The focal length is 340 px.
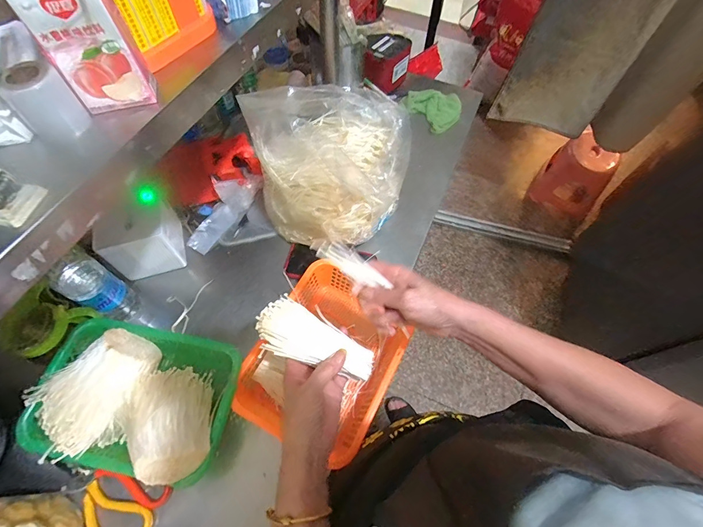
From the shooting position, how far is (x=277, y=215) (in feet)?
2.107

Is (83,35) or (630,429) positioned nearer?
(83,35)

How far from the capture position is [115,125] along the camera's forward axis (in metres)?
0.359

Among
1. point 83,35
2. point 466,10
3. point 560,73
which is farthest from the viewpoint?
point 466,10

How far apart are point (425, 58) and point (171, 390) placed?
135.5 centimetres

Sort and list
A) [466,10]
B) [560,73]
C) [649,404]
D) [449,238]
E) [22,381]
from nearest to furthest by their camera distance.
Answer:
1. [649,404]
2. [22,381]
3. [560,73]
4. [449,238]
5. [466,10]

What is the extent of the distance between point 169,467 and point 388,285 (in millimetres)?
361

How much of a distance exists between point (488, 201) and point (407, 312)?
1.676 m

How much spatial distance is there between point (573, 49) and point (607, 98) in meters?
0.206

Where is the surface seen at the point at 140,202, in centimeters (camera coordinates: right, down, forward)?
(-35.2, -10.1, 57.5)

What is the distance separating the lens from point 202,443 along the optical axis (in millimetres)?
487

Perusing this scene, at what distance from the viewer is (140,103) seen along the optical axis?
35.0cm

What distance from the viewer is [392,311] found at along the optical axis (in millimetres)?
381

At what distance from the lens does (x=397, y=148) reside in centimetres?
64.7

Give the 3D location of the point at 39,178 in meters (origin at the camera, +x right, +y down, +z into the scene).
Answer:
(-0.325, -0.088, 0.359)

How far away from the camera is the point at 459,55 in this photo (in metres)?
2.407

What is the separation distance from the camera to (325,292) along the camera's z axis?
2.067ft

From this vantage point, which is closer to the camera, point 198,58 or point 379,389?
point 198,58

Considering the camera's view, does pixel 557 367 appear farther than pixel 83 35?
Yes

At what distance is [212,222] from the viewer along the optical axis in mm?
692

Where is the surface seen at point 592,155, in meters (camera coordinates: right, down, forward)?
(1.037, -0.466, 1.480)

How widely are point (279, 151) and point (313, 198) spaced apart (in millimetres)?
98

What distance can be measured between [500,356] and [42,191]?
45.5 cm
